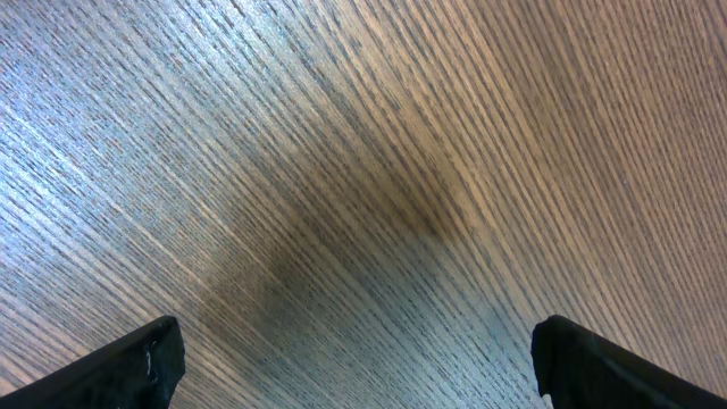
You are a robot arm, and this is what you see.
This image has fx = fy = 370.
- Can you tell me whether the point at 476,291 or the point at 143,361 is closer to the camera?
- The point at 143,361.
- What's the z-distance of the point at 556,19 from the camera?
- 105 mm.
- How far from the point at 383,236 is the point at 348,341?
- 36 mm.
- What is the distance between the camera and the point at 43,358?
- 103 mm.
